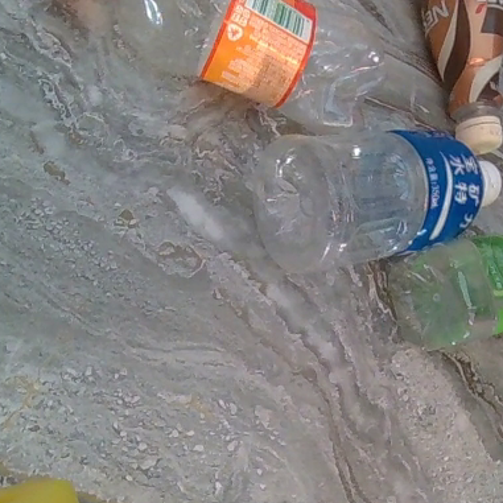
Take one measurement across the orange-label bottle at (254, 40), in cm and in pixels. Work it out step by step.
Physical size ≈ 4.0 cm
Edge pixels: (222, 27), (305, 61)
Size in pixels = √((305 - 222)² + (61 - 27)²) = 90 px
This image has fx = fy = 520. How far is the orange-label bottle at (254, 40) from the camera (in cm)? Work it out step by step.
Depth = focal length · physical size / size in pixels = 520 · 4.0 / 90 = 23.1 cm
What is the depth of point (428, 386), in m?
0.313
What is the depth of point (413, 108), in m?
0.367
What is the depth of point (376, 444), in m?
0.283
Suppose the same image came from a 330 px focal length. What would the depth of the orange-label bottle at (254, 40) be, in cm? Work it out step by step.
Depth = focal length · physical size / size in pixels = 330 · 4.0 / 90 = 14.7 cm
